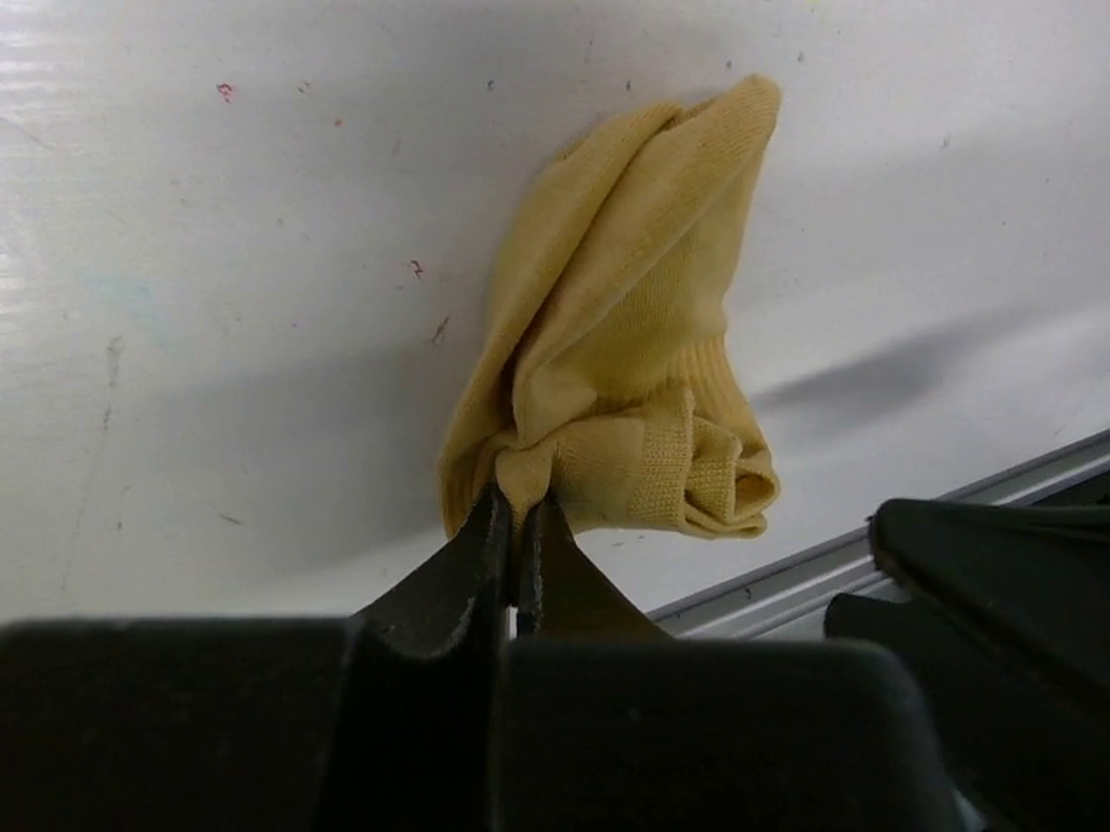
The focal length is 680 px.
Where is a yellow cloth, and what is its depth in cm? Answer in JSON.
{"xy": [602, 399], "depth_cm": 14.9}
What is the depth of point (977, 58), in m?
0.172
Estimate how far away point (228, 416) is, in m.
0.130
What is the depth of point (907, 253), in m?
0.195
